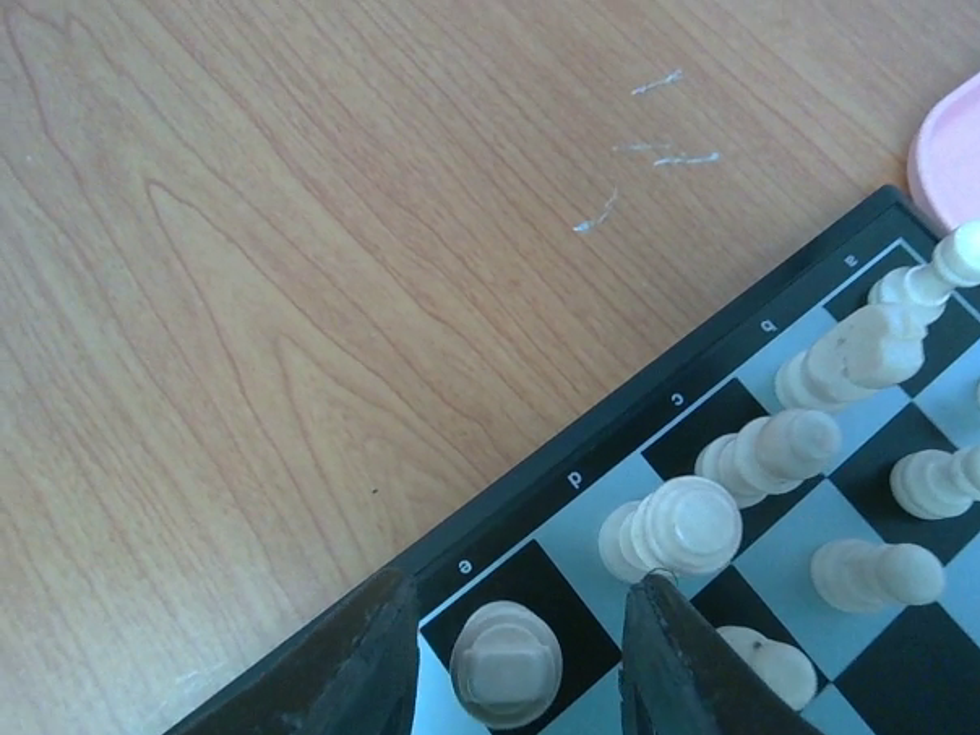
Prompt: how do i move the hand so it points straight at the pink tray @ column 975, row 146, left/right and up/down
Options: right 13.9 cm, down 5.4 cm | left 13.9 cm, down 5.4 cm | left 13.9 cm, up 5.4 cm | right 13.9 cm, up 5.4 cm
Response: right 13.9 cm, up 5.4 cm

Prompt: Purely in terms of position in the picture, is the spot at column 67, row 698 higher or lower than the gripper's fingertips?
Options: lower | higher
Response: lower

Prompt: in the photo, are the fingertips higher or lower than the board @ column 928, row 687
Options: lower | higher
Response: higher

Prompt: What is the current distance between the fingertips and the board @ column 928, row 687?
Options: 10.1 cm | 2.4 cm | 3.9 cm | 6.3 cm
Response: 10.1 cm

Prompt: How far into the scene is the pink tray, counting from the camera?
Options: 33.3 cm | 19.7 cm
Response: 19.7 cm

